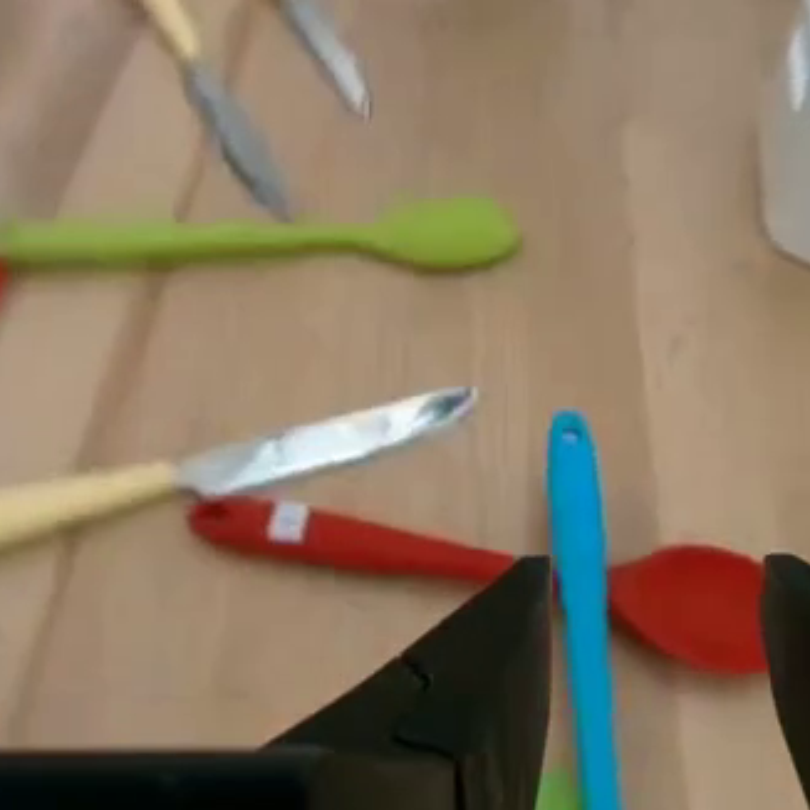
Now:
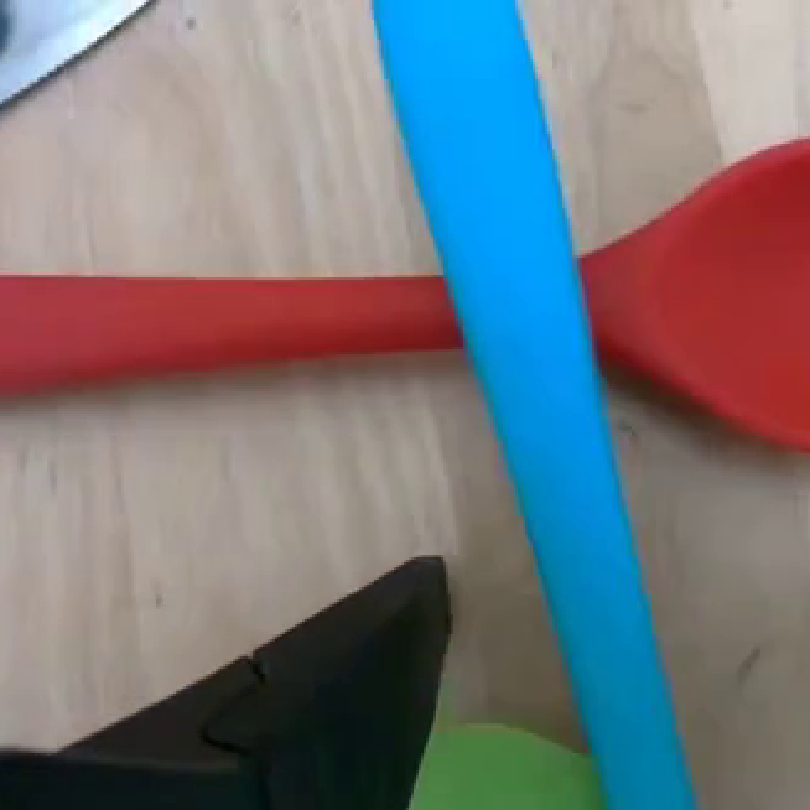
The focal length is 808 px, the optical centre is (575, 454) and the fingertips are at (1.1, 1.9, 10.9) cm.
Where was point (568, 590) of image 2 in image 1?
[589, 691]
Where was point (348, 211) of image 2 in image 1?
[503, 523]
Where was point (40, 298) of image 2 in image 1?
[390, 532]
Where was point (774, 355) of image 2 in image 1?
[674, 621]
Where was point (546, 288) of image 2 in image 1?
[594, 574]
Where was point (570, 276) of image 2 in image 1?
[603, 574]
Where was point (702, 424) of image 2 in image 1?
[640, 650]
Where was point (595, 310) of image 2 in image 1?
[608, 589]
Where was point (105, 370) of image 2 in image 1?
[405, 568]
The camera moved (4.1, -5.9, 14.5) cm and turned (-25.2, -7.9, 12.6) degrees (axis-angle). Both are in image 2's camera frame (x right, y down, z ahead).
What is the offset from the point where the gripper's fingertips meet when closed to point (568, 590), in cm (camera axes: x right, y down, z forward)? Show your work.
In image 1: (589, 691)
Lens distortion: small
Without the rotation = (589, 691) rotated by (25.2, 7.9, -12.6) degrees = (712, 310)
Disparity in y = 310 - 590 = -280 px
Pixels from centre = 310 - 454 = -144 px
Depth = (focal length * move down - pixels from centre * move ahead) / disparity = (808 * (-5.9) - (-144) * 14.5) / (-280) = (-4767.2 - (-2088)) / (-280) = -2679.2 / (-280) = 9.6 cm
Right of the camera = (x - centre x) * depth / focal length = (568 - 575) * 9.6 / 808 = -0.1 cm
Down from the camera = (y - centre y) * depth / focal length = (590 - 454) * 9.6 / 808 = 1.6 cm
Offset = (right, down, depth) - fingertips = (-0.1, 1.6, 9.6) - (1.1, 1.9, 10.9) = (-1.2, -0.3, -1.3) cm
Is that point where the fingertips would close? yes
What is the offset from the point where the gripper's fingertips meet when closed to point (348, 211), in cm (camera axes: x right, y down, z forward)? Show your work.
In image 1: (503, 523)
Lens distortion: small
Without the rotation = (503, 523) rotated by (25.2, 7.9, -12.6) degrees = (591, 160)
Disparity in x = 591 - 348 = 243 px
Pixels from centre = 591 - 575 = 16 px
Depth = (focal length * move right - pixels from centre * move ahead) / disparity = (808 * 4.1 - 16 * 14.5) / 243 = (3312.8 - 232) / 243 = 3080.8 / 243 = 12.7 cm
Right of the camera = (x - centre x) * depth / focal length = (348 - 575) * 12.7 / 808 = -3.6 cm
Down from the camera = (y - centre y) * depth / focal length = (211 - 454) * 12.7 / 808 = -3.8 cm
Offset = (right, down, depth) - fingertips = (-3.6, -3.8, 12.7) - (1.1, 1.9, 10.9) = (-4.7, -5.7, 1.8) cm
Is that point where the fingertips would close? no
